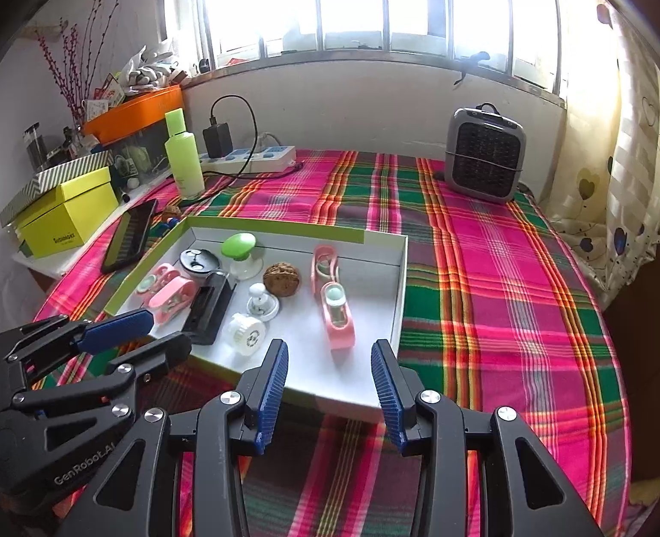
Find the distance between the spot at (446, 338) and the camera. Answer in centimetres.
It's 18.1 centimetres away.
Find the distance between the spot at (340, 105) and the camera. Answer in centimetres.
It's 50.3 centimetres away.
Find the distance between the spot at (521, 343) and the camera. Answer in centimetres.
It's 16.8 centimetres away.
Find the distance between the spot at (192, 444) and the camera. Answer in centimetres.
It's 6.1 centimetres away.
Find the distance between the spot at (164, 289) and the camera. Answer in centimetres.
It's 20.0 centimetres away.
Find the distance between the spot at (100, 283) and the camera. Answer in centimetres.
It's 24.8 centimetres away.
